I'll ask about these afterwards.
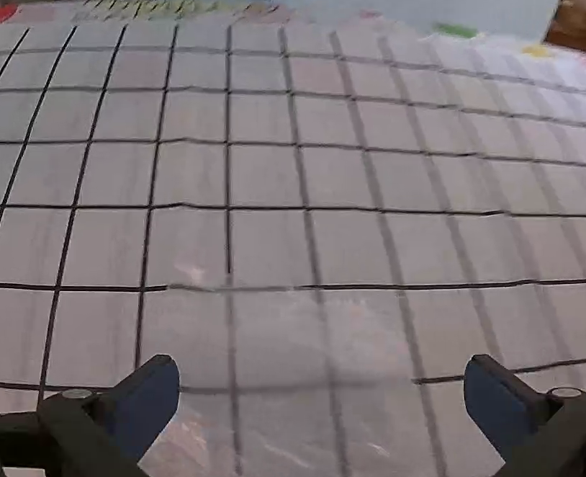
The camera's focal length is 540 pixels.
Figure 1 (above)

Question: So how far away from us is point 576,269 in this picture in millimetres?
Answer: It's 266 mm away.

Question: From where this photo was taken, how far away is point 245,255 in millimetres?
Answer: 245 mm from the camera.

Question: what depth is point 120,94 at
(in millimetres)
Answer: About 307 mm.

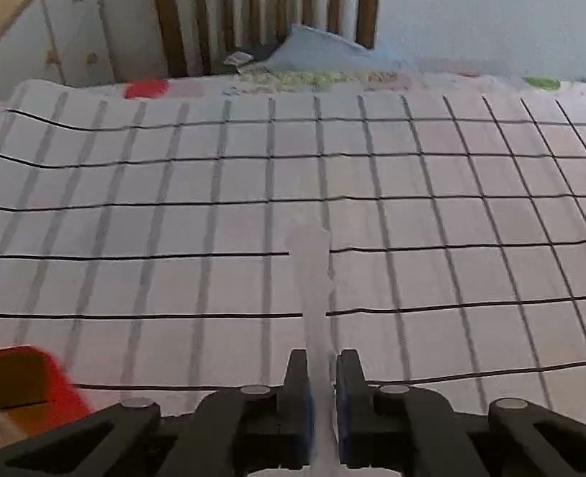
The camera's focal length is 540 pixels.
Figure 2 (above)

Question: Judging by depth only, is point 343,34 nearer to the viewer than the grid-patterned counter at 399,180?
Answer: no

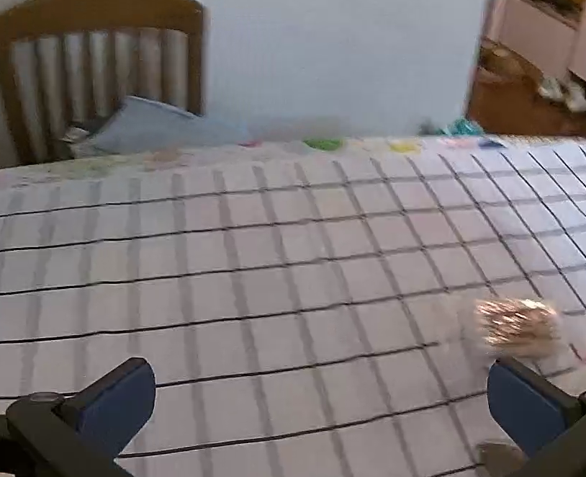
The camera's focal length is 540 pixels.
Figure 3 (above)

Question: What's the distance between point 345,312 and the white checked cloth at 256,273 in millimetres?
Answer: The distance is about 74 mm.

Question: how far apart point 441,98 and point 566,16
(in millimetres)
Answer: Around 1585 mm, point to point.

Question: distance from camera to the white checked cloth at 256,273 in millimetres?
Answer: About 407 mm from the camera.

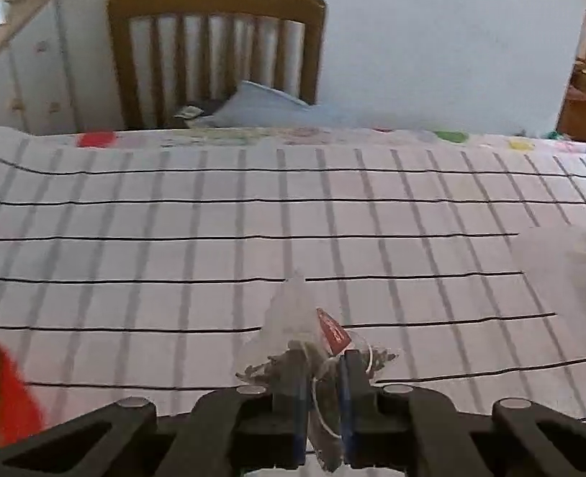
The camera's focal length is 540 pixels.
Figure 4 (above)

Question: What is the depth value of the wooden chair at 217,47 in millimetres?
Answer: 1106 mm from the camera.

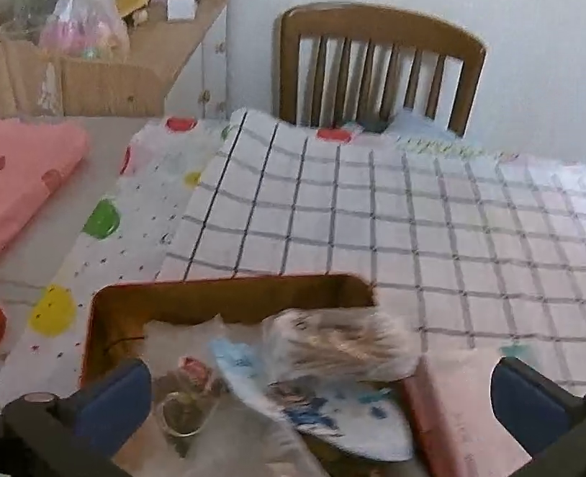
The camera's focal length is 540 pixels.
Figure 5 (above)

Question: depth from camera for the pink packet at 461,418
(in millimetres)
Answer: The depth is 316 mm.

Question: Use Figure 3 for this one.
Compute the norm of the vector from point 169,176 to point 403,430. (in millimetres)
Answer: Roughly 310 mm in a straight line.

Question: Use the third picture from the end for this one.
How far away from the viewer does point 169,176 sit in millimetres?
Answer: Point 169,176 sits about 491 mm away.

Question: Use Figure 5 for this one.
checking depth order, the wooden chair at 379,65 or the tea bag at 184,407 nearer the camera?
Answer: The closer one is the tea bag.

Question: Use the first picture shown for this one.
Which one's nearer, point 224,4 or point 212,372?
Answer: That would be point 212,372.

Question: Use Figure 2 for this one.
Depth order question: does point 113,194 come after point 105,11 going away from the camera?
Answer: no

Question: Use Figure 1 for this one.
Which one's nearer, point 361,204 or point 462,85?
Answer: Point 361,204 is the nearer one.

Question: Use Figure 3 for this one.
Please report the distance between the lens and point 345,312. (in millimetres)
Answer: It's roughly 382 mm from the lens.

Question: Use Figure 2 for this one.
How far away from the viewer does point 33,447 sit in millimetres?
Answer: Depth: 78 mm.

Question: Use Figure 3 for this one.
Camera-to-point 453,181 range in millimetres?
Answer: Close to 514 mm.

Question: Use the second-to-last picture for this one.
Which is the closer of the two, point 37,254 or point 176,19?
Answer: Point 37,254 is in front.

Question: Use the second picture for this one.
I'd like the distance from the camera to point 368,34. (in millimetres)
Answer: 961 mm from the camera.

